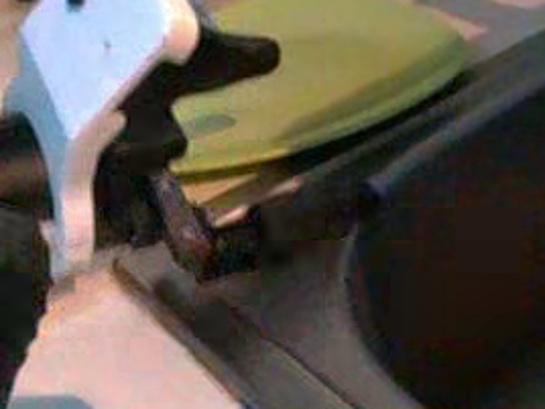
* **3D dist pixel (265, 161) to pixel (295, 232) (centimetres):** 8.3
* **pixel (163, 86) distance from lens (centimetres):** 21.9
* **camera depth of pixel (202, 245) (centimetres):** 25.5
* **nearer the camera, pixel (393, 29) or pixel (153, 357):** pixel (153, 357)
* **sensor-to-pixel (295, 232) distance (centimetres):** 28.1
